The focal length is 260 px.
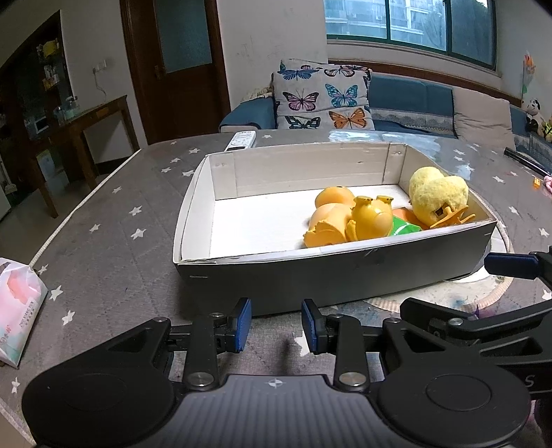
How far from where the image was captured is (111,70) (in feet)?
5.529

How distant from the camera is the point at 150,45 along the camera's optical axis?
1.723m

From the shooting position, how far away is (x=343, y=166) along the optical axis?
338mm

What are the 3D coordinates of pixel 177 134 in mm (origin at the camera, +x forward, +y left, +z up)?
(2255, 925, 860)

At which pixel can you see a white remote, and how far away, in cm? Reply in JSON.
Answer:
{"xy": [241, 140], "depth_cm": 51.6}

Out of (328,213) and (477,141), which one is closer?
(328,213)

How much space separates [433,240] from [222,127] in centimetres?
123.3

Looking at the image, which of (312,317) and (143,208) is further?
(143,208)

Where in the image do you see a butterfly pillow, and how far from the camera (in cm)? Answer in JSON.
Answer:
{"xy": [324, 96], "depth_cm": 146.9}

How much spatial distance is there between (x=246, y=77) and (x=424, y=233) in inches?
78.88

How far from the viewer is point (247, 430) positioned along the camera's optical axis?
41 millimetres

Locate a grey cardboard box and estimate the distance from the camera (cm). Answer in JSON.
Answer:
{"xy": [338, 275], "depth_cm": 18.0}

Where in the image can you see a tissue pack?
[15,310]

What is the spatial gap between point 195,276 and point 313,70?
5.446 ft

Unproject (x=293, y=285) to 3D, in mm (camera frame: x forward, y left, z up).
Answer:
(182, -12, -44)

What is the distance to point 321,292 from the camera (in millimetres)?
192

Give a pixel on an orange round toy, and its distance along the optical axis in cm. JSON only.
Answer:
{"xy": [332, 204], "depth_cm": 22.8}

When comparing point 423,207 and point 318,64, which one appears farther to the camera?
point 318,64

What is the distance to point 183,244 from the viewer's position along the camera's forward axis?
17.7cm

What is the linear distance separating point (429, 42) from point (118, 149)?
10.942 ft

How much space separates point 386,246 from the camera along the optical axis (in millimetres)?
164

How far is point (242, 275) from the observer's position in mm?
168

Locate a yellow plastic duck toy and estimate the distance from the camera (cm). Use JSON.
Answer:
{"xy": [371, 219], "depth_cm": 19.3}
